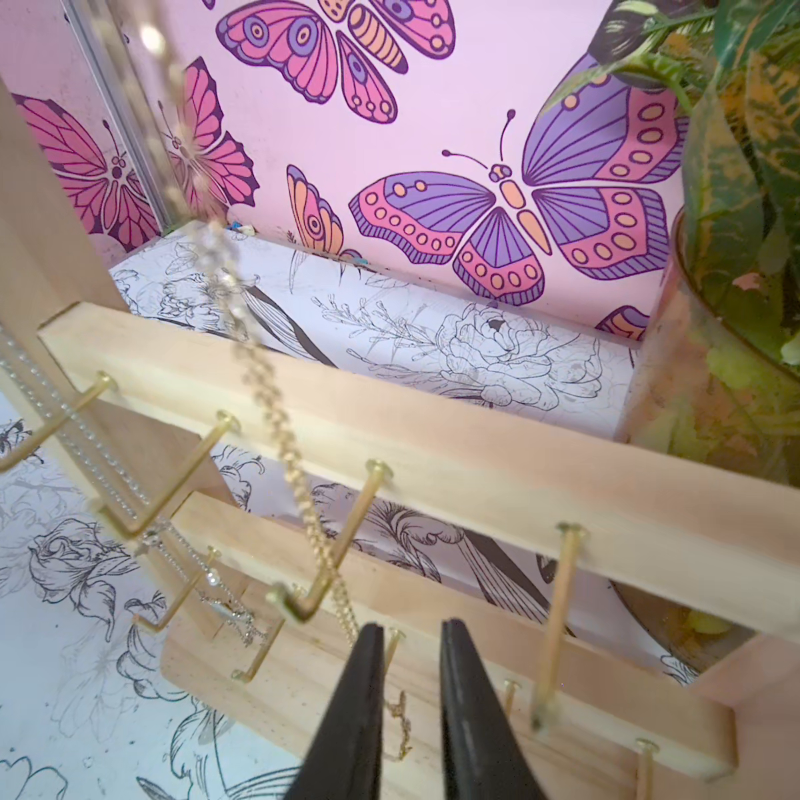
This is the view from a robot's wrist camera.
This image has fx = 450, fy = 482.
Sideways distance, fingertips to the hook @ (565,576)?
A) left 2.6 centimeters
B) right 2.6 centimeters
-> B
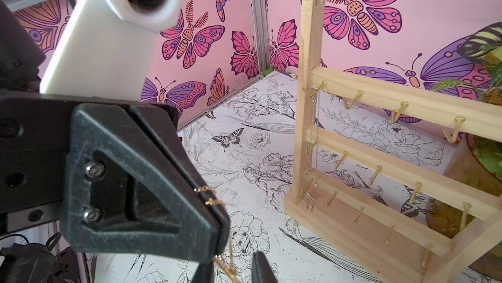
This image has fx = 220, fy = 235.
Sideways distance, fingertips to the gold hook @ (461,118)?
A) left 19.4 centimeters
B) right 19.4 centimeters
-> B
